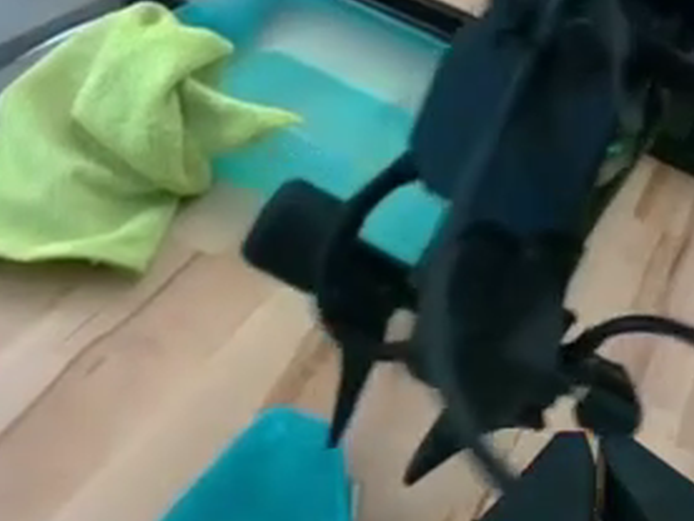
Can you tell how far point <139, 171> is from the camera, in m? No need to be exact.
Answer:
roughly 0.54 m
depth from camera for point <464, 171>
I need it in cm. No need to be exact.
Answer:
roughly 24 cm
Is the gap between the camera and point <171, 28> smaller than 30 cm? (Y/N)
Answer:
N
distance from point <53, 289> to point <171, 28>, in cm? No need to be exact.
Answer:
roughly 18 cm
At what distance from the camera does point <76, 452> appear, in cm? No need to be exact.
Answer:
roughly 43 cm
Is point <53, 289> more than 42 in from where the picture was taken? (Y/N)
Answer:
N
